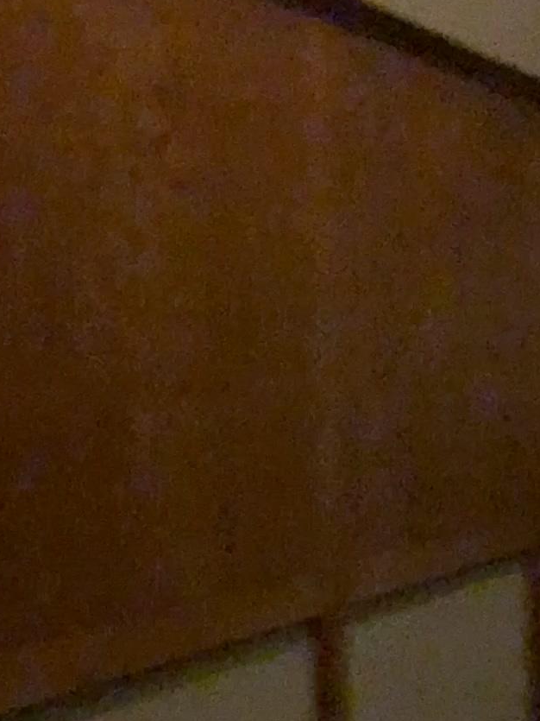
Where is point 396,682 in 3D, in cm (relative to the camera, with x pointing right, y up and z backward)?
(33, -84, -359)

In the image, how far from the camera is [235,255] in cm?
293

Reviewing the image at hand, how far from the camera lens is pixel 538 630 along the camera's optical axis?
14.9 ft

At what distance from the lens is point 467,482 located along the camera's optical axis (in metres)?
3.99

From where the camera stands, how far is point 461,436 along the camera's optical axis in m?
3.95

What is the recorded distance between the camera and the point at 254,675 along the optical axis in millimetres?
2993

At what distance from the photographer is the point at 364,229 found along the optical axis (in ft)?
11.3

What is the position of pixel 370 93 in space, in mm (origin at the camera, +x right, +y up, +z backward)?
(250, 660, -3500)

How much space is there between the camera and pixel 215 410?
9.37 ft

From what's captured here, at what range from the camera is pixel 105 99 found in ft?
8.40

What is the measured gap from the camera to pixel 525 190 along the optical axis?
14.5ft
